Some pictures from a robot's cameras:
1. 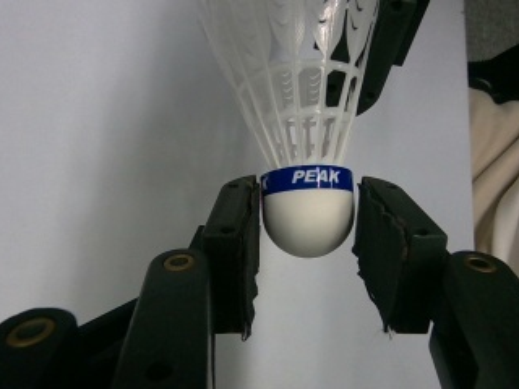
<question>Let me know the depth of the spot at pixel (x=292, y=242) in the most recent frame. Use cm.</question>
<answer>9.7</answer>
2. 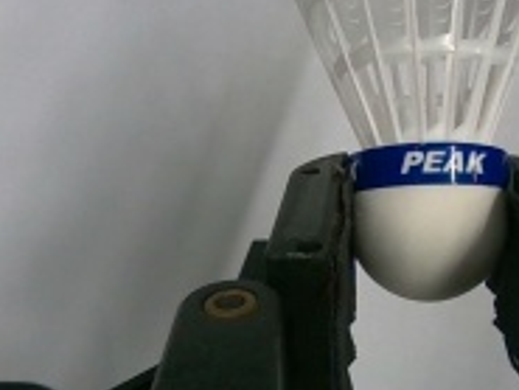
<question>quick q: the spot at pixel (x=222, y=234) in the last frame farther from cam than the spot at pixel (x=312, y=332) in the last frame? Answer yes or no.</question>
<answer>yes</answer>
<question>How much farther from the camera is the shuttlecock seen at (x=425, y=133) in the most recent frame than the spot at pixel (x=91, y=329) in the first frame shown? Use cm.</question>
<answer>2.6</answer>
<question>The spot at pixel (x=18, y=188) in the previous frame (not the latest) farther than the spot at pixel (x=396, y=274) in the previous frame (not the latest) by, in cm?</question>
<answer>13.3</answer>
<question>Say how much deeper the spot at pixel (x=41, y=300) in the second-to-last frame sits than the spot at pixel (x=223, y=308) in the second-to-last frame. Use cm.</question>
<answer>11.6</answer>
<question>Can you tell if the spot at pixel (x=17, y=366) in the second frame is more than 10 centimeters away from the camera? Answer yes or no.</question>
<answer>yes</answer>
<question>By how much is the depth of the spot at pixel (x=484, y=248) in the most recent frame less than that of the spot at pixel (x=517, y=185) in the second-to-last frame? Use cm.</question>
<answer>17.4</answer>
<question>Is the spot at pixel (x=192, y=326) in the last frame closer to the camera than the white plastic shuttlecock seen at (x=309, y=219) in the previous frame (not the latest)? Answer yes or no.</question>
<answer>yes</answer>
